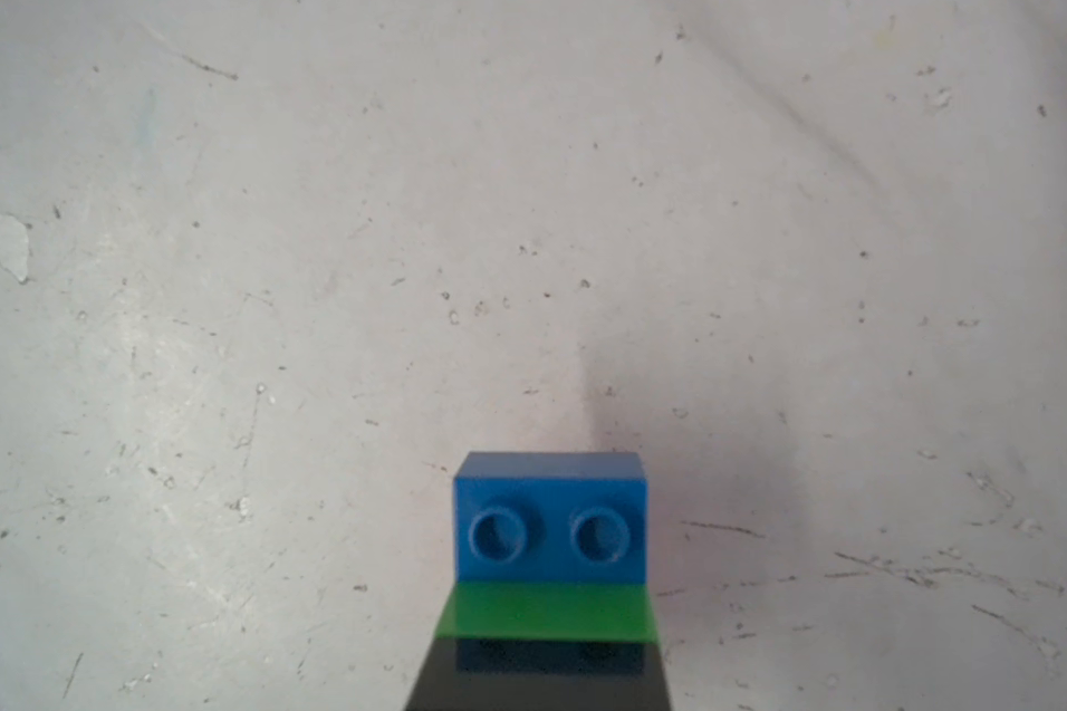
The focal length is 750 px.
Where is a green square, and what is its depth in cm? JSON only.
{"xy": [493, 609], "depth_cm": 11.1}
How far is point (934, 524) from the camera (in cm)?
17.7
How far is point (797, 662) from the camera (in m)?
0.182
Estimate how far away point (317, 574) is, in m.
0.182
